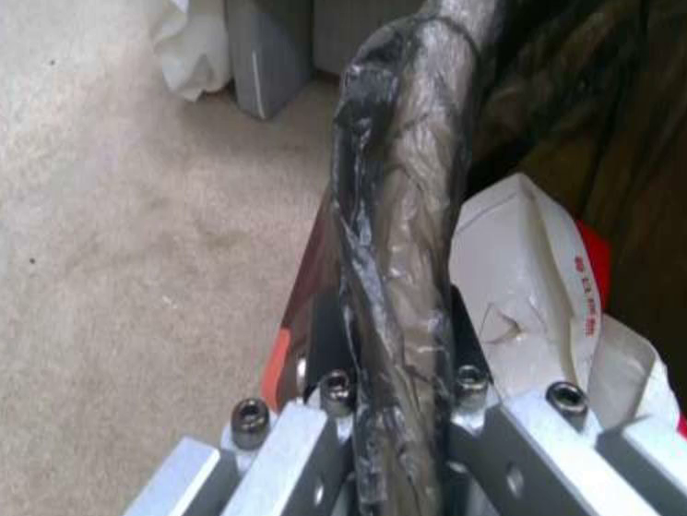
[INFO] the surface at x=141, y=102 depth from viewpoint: 666 mm
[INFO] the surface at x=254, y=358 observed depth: 446 mm
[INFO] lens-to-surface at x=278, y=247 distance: 525 mm
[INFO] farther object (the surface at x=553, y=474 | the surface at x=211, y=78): the surface at x=211, y=78
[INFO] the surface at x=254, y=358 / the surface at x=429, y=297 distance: 361 mm
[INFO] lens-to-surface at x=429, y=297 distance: 109 mm
